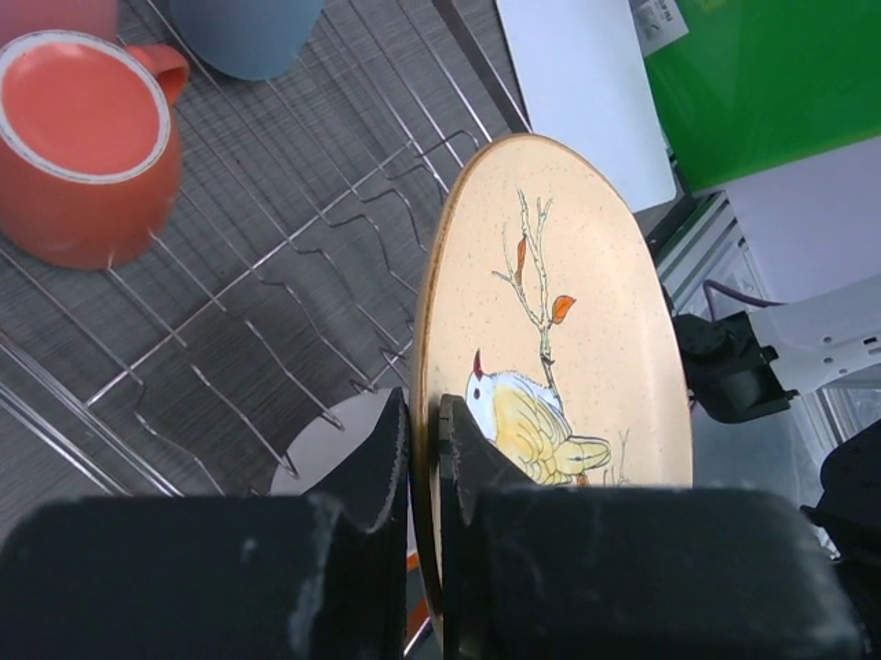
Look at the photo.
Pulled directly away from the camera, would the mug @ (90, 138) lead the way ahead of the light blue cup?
no
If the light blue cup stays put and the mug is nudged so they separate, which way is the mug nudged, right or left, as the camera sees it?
left
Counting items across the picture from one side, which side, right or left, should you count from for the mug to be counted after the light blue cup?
right
